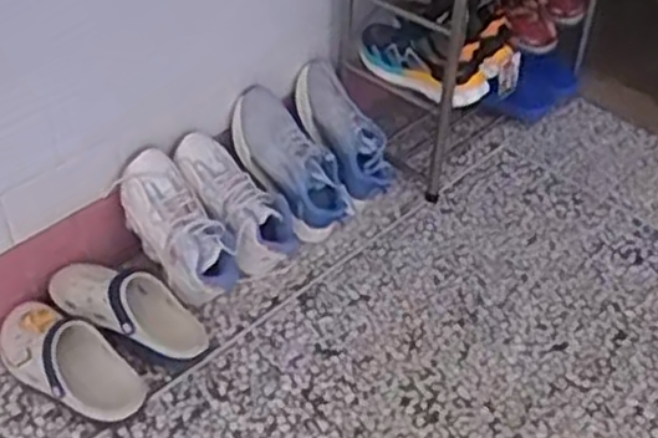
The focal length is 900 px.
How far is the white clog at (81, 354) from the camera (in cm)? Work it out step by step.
Opposite edges: (1, 323), (144, 402)
Real span across the view ≈ 30.1 cm
Apparent span = √((144 − 1)² + (402 − 323)²) = 163 px
Distance from the camera = focal length × real span ÷ apparent span = 900 × 30.1 ÷ 163 = 166.2 cm
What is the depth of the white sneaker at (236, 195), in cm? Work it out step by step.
Opposite edges: (189, 132), (274, 271)
Real span across the view ≈ 34.4 cm
Apparent span = √((274 − 189)² + (271 − 132)²) = 163 px
Distance from the camera = focal length × real span ÷ apparent span = 900 × 34.4 ÷ 163 = 189.9 cm
